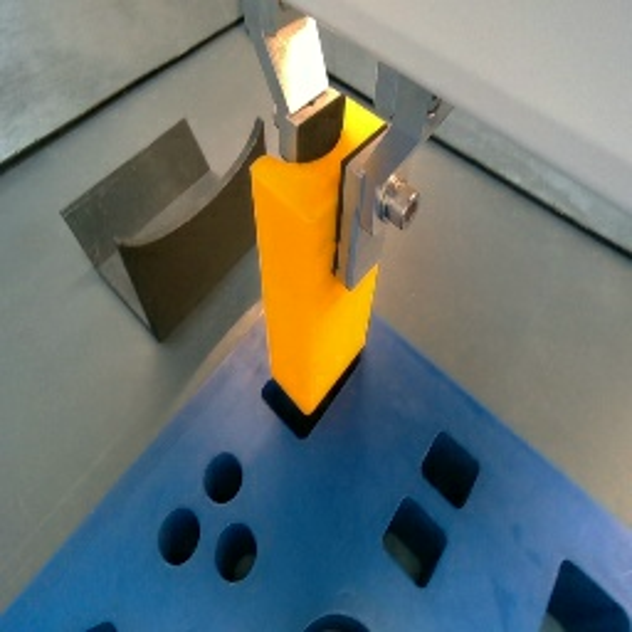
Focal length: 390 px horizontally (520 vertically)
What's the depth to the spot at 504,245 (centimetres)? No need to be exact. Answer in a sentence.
The camera is separated from the spot at 504,245 by 32cm.
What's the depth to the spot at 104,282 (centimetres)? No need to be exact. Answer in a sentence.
The camera is separated from the spot at 104,282 by 30cm.
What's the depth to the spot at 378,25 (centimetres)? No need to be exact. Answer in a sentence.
The camera is separated from the spot at 378,25 by 8cm.
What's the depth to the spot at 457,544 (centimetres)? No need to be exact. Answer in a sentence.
The camera is separated from the spot at 457,544 by 17cm.
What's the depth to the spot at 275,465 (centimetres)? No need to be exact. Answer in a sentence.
The camera is separated from the spot at 275,465 by 19cm.
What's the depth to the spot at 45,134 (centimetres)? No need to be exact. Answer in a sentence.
The camera is separated from the spot at 45,134 by 37cm.
